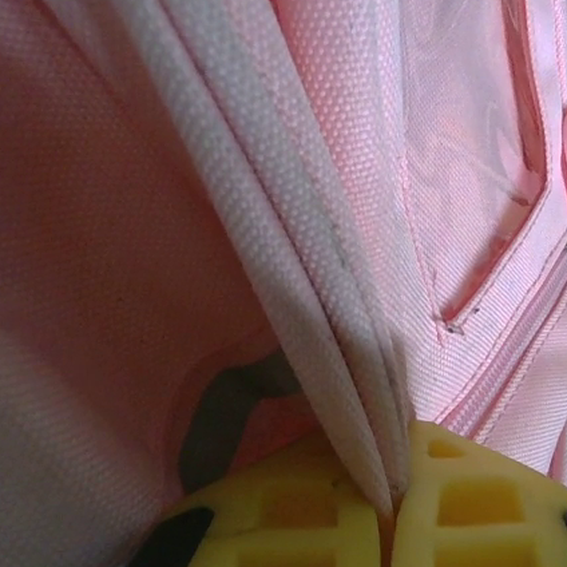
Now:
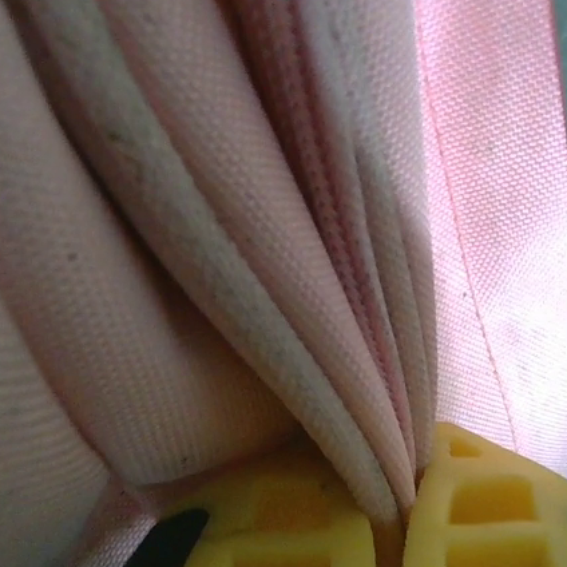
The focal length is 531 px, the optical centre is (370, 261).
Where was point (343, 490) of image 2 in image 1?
on the gripper
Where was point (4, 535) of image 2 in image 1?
out of view
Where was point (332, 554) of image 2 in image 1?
on the gripper
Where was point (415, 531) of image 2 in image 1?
on the gripper
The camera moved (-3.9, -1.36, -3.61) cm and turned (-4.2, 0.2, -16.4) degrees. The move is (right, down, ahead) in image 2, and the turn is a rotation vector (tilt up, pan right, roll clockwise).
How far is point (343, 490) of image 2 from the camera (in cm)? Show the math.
Match in image 1: it moves with the camera, so can't triangulate
Estimated depth: about 6.9 cm
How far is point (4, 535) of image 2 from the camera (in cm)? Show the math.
Match in image 1: out of view, so can't triangulate
Estimated depth: about 5.5 cm
